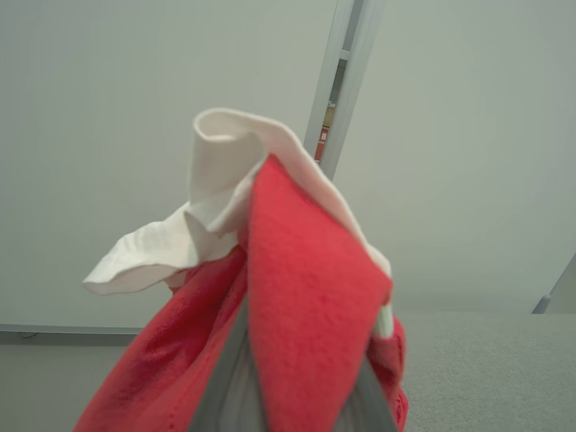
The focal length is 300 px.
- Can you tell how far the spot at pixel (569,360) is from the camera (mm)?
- I'd say 460 mm.
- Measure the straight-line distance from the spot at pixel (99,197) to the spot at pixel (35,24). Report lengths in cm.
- About 29.0 cm.
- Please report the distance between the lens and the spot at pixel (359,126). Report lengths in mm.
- Somewhere near 617 mm.
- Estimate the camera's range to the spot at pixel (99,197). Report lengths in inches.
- It's roughly 21.7 in from the lens.
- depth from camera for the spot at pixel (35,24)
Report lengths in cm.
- 41.9 cm.
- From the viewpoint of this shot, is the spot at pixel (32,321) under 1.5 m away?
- yep
